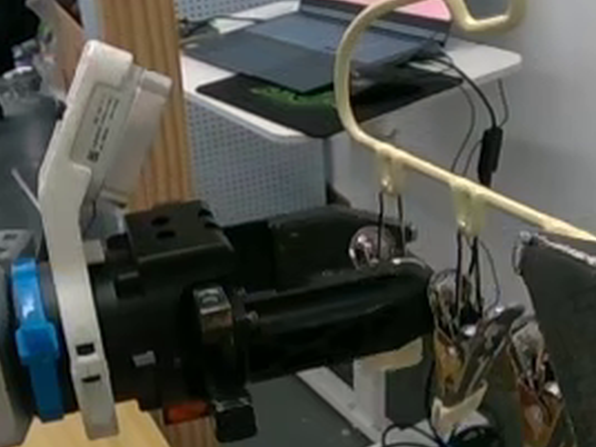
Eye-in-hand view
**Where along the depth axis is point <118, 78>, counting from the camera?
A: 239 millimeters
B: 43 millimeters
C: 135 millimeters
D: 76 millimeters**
A

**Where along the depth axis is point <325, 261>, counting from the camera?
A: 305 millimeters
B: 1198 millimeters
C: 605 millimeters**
A

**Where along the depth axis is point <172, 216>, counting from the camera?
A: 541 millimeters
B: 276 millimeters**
B

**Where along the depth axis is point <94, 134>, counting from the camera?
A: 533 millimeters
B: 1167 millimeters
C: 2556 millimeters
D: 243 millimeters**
D

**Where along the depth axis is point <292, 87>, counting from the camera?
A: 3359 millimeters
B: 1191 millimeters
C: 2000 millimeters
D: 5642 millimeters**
B

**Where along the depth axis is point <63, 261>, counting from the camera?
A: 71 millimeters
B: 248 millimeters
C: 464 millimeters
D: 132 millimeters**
B

